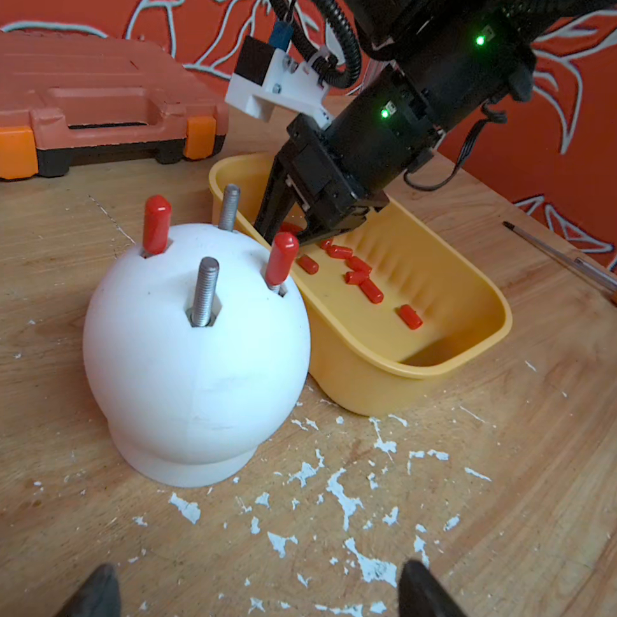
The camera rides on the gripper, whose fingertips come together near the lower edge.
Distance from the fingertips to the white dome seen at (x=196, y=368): 94 mm.
